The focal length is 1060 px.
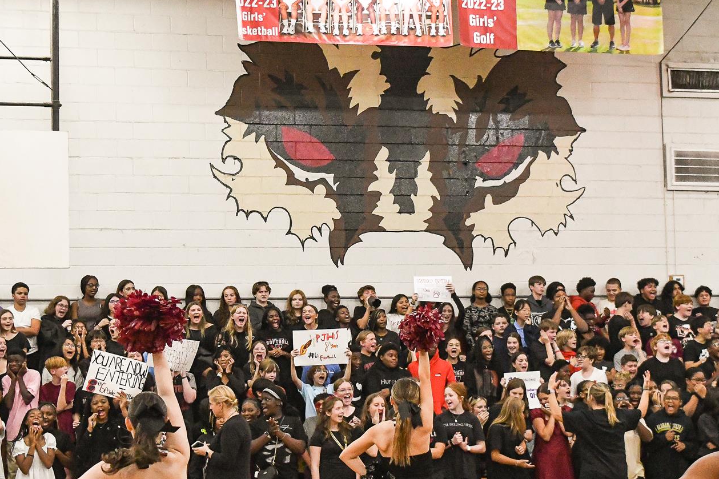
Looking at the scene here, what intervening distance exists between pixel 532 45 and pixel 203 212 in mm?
4867

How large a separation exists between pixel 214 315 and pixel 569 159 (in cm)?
570

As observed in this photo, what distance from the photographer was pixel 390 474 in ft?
21.5

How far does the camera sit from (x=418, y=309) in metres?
6.34

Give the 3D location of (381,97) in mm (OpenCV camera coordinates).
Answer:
(305, -1990, 14955)

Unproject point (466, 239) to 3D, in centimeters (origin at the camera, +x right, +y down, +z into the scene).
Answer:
(151, 0, 1488)

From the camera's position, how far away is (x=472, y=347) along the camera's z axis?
13.0m

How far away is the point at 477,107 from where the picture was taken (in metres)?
15.2

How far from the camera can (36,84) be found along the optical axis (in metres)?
13.8

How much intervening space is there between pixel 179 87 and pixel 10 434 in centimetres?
582

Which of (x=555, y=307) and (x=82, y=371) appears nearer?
(x=82, y=371)

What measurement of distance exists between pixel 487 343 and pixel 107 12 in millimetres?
6748

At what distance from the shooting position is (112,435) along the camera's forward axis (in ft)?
32.2

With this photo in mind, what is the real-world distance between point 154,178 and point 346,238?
2.70m

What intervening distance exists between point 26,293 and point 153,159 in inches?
102

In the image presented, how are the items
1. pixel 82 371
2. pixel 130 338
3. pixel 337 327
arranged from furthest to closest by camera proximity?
pixel 337 327 > pixel 82 371 > pixel 130 338

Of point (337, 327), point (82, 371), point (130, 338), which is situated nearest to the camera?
point (130, 338)

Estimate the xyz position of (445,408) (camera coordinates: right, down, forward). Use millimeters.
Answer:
(869, 1704, 10619)

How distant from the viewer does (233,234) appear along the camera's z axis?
1429 centimetres

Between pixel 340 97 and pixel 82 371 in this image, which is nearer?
pixel 82 371

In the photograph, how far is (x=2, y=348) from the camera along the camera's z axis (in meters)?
10.6

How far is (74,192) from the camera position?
13823 millimetres
